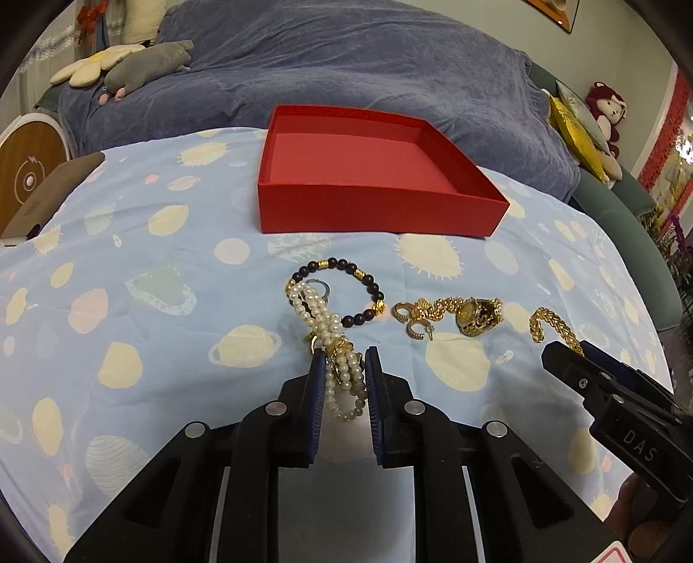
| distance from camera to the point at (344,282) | 20.2 centimeters. |
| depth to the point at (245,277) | 18.8 centimeters. |
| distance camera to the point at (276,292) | 18.6 centimeters. |
